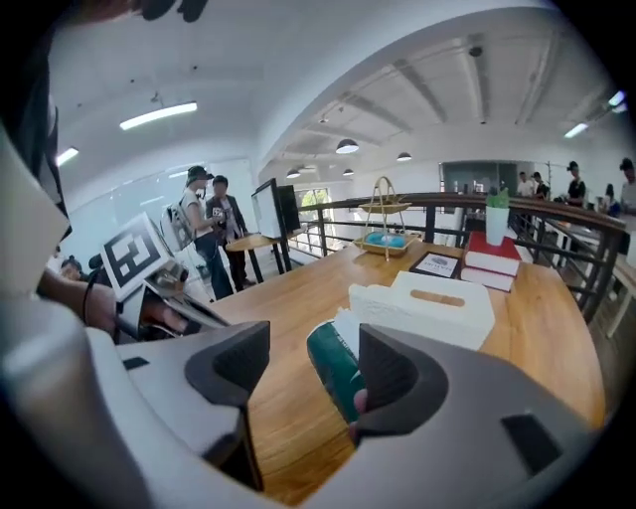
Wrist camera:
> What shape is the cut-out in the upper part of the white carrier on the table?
It is a long, narrow slot with rounded ends.
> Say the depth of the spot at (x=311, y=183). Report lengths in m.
5.43
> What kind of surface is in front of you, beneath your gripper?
It is a smooth wooden tabletop with a light brown finish.
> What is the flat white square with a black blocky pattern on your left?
A fiducial marker
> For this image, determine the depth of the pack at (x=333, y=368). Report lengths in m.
0.16
